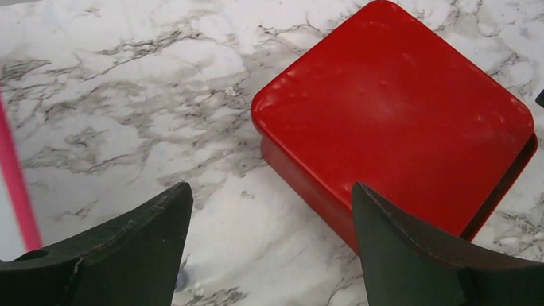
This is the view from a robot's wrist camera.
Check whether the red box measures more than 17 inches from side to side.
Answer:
Nope
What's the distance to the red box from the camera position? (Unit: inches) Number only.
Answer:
11
